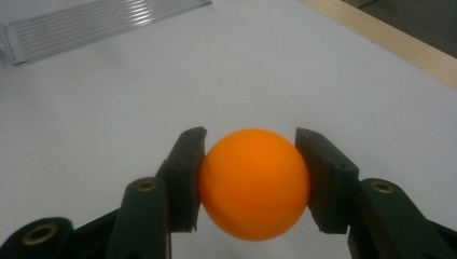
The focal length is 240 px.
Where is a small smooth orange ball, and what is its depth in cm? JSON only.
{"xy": [254, 179], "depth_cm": 7.3}
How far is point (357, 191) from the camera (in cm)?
6.9
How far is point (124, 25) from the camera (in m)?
0.296
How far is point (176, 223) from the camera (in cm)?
7.2
